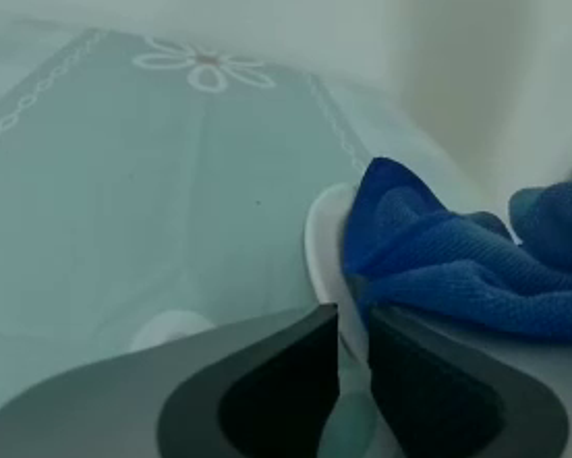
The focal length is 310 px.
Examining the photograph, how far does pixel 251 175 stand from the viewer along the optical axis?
0.676ft

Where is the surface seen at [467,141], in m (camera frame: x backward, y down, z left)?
(-0.537, -0.163, -0.360)

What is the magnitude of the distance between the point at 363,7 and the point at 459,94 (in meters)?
0.246

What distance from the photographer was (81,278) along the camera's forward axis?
0.408 feet

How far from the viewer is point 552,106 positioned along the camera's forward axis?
0.504 m

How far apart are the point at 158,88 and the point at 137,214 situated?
0.482 feet

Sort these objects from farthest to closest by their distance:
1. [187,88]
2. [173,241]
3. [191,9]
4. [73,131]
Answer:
[191,9] → [187,88] → [73,131] → [173,241]

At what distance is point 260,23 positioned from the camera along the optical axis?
1.094 ft

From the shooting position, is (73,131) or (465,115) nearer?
(73,131)

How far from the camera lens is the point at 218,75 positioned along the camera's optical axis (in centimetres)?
29.7

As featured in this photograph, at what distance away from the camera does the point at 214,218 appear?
17.2 cm

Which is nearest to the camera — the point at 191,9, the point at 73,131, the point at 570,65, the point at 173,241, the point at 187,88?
the point at 173,241

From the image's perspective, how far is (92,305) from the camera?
0.119m

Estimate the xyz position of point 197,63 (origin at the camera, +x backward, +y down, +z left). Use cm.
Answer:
(-30.3, -17.0, 10.0)

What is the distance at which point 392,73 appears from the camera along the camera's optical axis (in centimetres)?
40.9

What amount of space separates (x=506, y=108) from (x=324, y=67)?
403 mm

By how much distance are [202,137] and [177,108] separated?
0.042 meters

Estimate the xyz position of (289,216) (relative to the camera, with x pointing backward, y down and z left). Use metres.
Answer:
(-0.189, -0.007, -0.002)

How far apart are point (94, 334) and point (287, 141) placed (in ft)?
0.615

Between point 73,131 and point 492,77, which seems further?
point 492,77

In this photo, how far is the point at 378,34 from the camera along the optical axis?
360 millimetres

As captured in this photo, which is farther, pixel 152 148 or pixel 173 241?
pixel 152 148

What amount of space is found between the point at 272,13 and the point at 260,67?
72 mm
